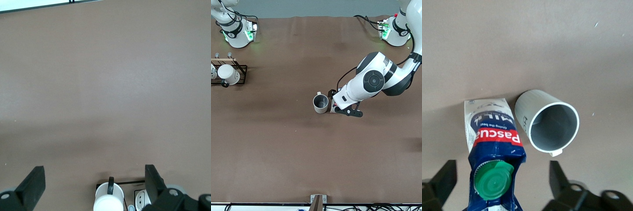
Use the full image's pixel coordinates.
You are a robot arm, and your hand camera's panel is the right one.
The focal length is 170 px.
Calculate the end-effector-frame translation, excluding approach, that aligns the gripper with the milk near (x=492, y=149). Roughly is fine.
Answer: The sideways and vertical offset from the gripper's axis to the milk near (x=492, y=149) is 1 cm left and 3 cm up.
